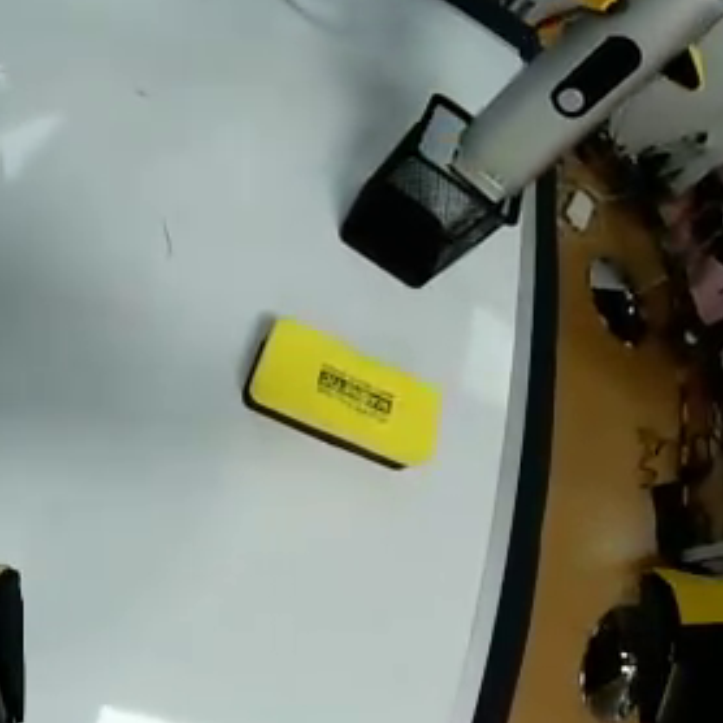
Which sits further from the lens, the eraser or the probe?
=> The eraser.
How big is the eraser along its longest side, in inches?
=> 4.5 in.
